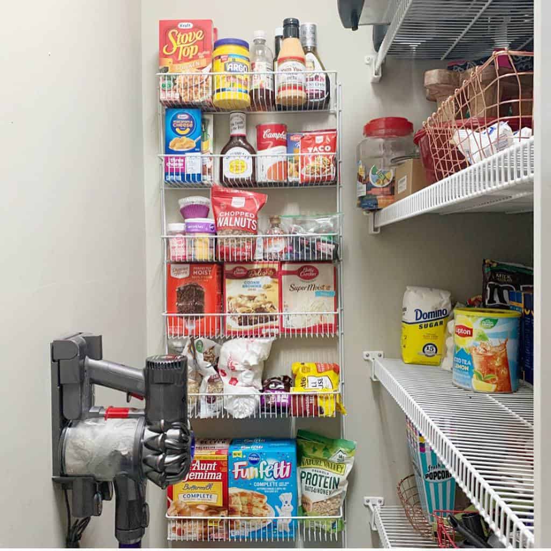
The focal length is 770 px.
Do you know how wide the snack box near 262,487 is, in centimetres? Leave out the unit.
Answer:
14.8
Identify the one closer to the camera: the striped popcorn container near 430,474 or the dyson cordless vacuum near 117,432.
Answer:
dyson cordless vacuum
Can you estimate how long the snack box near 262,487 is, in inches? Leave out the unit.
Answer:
8.6
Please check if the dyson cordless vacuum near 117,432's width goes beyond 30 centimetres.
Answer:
no
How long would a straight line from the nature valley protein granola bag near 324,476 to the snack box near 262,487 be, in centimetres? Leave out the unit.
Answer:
14.0
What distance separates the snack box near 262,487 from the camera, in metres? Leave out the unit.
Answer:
1.666
